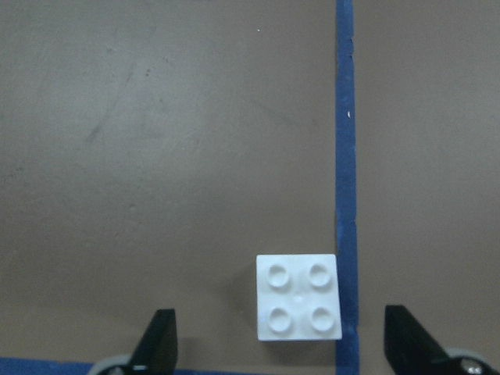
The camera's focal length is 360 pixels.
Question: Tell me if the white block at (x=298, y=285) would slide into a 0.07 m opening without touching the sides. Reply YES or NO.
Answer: YES

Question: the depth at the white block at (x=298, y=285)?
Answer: It's 14.0 cm away.

